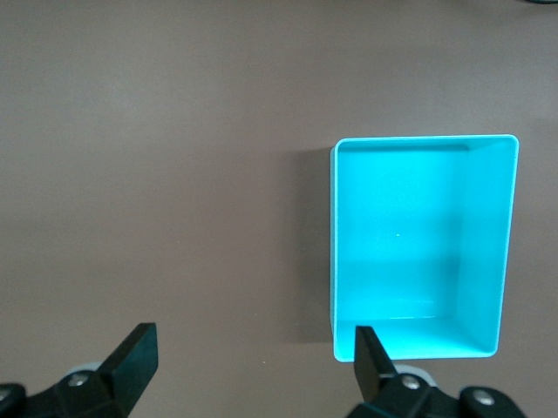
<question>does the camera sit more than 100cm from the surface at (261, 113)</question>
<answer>no</answer>
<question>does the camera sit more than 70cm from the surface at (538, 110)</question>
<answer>no</answer>
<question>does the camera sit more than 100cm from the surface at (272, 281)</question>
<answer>no</answer>
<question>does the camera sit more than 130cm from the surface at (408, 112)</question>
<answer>no</answer>
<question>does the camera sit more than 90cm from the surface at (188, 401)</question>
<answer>no</answer>
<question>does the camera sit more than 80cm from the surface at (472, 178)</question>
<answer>no</answer>
